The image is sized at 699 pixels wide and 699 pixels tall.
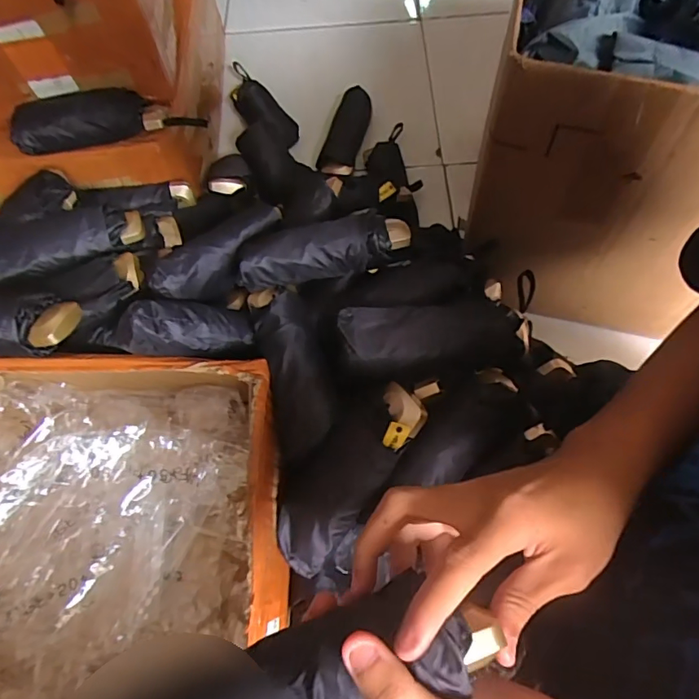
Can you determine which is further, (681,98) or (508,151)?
(508,151)

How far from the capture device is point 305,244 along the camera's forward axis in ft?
1.53

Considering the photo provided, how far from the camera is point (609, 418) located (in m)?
0.30

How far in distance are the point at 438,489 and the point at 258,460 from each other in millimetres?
201

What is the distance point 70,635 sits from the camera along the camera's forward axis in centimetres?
48.7

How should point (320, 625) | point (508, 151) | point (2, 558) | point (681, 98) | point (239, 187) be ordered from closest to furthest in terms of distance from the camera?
point (320, 625) → point (681, 98) → point (508, 151) → point (2, 558) → point (239, 187)

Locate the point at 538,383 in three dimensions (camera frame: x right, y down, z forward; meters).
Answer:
(0.166, 0.030, 0.428)

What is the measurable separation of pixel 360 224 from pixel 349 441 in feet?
0.71

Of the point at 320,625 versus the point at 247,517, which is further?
the point at 247,517

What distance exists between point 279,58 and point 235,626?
0.99 metres

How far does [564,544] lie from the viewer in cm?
23.3

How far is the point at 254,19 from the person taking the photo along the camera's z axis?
978mm

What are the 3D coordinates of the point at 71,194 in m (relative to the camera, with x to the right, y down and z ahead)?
(-0.303, -0.169, 0.531)

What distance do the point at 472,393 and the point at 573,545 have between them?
0.608 ft

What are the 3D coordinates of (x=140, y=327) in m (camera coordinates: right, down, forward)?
(-0.183, -0.020, 0.426)

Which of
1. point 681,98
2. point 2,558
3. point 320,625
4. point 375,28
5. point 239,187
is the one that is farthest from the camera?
point 375,28

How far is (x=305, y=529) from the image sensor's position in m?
0.41

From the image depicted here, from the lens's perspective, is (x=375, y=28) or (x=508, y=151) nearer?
(x=508, y=151)

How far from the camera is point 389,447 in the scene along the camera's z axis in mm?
392

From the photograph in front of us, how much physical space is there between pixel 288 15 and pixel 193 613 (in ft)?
3.31

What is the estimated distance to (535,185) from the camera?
1.572 ft

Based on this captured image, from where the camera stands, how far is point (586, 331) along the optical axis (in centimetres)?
65.0

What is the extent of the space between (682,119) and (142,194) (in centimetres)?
55.2
